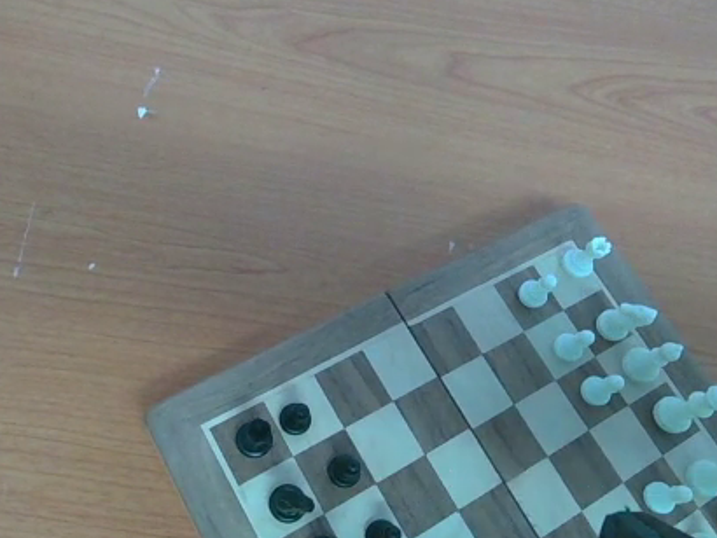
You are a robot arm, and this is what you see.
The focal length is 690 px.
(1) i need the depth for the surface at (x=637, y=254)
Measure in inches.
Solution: 18.1
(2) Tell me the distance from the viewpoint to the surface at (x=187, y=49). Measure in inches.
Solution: 17.2
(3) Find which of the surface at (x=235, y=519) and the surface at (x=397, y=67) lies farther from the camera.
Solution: surface at (x=397, y=67)
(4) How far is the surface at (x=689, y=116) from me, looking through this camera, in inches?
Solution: 20.6
